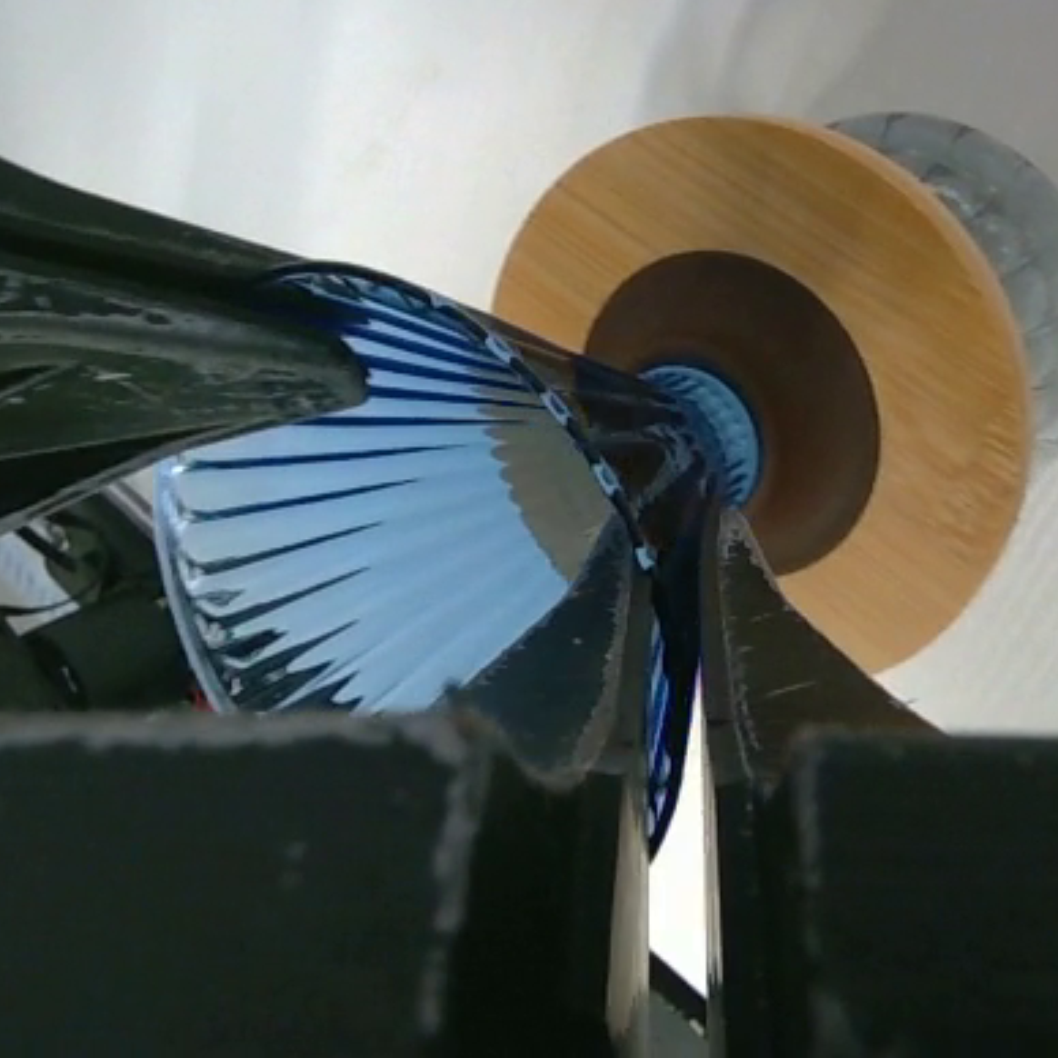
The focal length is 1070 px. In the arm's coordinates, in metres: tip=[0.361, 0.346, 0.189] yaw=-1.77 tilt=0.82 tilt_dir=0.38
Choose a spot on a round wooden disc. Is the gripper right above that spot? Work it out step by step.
Round wooden disc: at (789, 194)
Where the gripper would land: (861, 428)
Offset right in the picture ≈ -0.016 m
Offset up in the picture ≈ 0.044 m
Picture right, in the arm's axes = (cos(yaw), sin(yaw)) = (cos(-1.77), sin(-1.77)) = (-0.198, -0.980)
Picture up, in the arm's axes = (-sin(yaw), cos(yaw)) = (0.980, -0.198)
Move = offset right * picture right + offset up * picture up = -0.016 * (-0.198, -0.980) + 0.044 * (0.980, -0.198) = (0.046, 0.007) m
New position = tip + move = (0.361, 0.346) + (0.046, 0.007) = (0.407, 0.353) m
Length of the move = sqrt(0.046^2 + 0.007^2) = 0.047 m
Lined up (within 0.02 m)? 0.047 >= 0.02, so no
